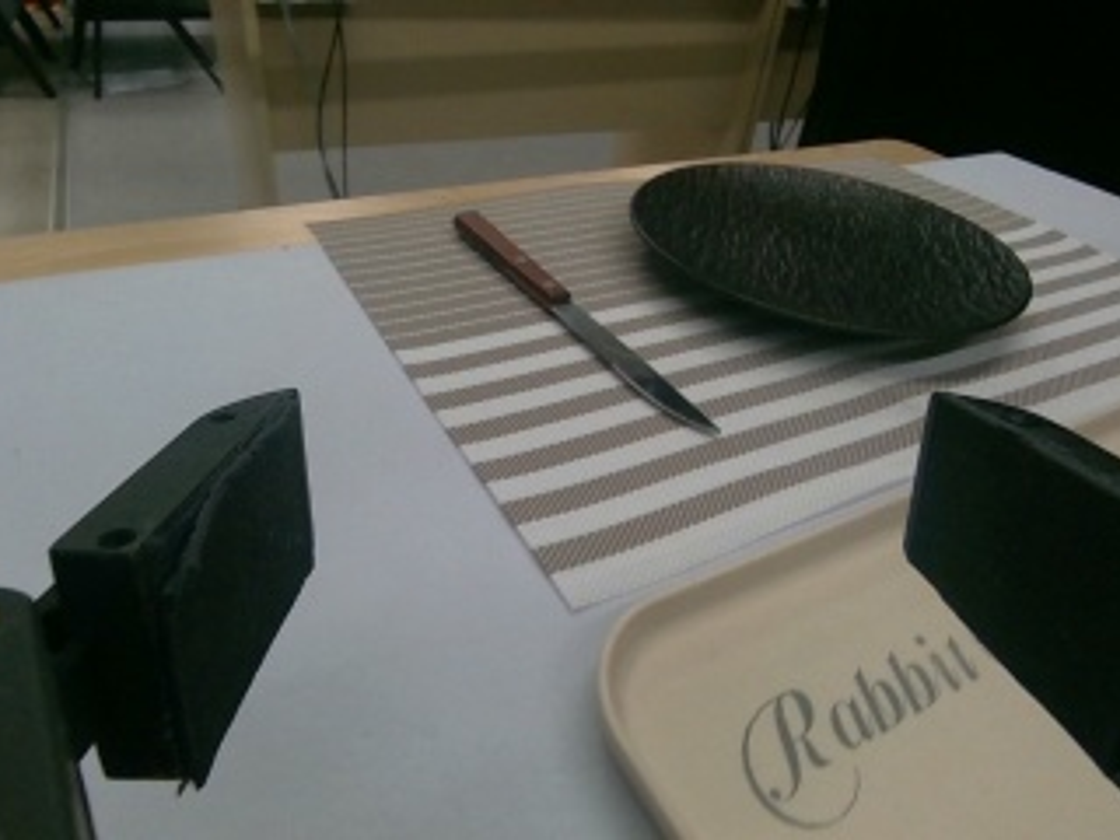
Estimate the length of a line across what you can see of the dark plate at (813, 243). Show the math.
Physical size ≈ 20.5 cm
Opposite edges: (630, 210), (1032, 291)
Apparent size = √((1032 − 630)² + (291 − 210)²) = 410 px
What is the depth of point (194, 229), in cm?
43.8
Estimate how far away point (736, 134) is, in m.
1.956
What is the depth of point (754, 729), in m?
0.196
